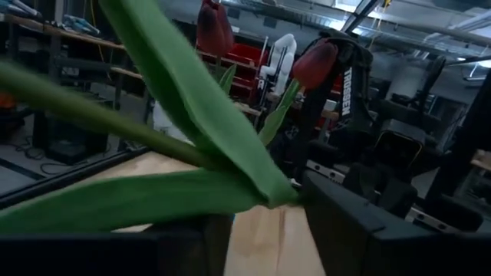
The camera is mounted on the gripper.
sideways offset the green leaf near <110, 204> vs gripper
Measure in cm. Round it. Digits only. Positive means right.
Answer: -5
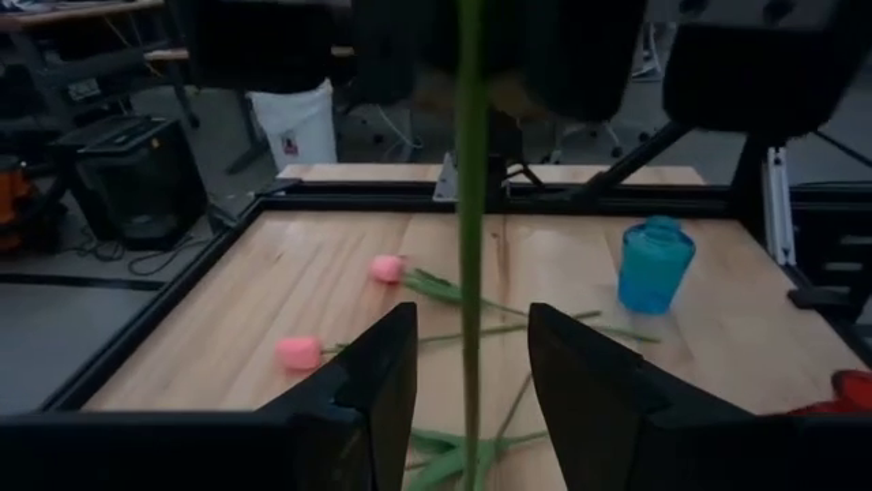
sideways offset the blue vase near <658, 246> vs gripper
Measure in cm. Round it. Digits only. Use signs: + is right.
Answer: 21
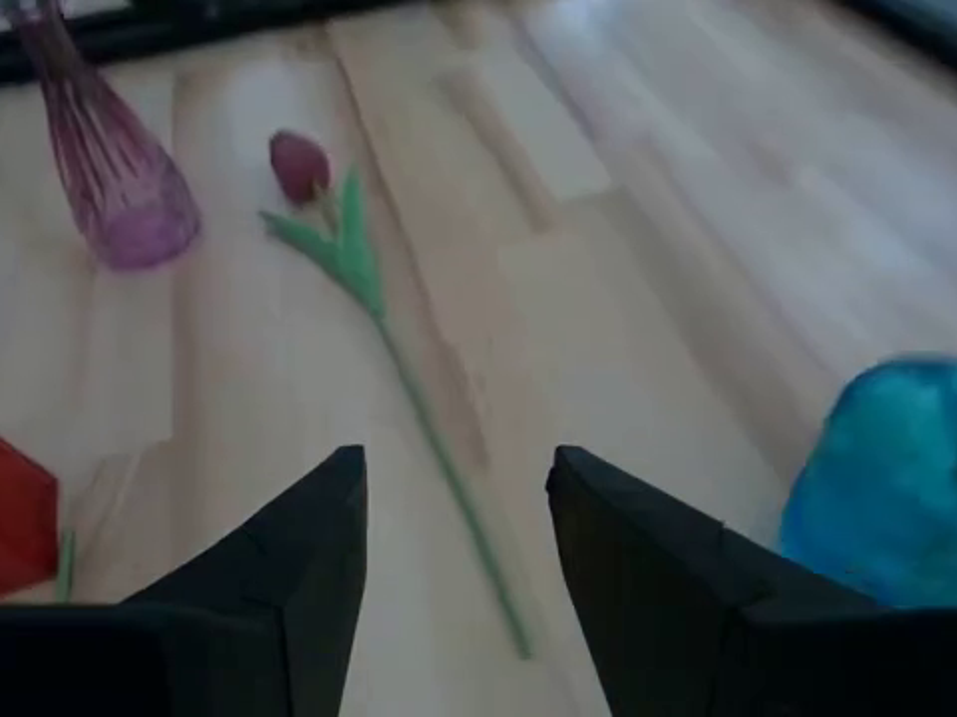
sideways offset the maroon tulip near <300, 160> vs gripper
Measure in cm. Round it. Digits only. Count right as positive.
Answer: -7
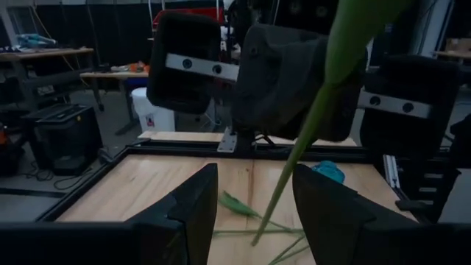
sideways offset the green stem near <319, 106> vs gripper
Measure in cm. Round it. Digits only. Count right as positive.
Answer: 2
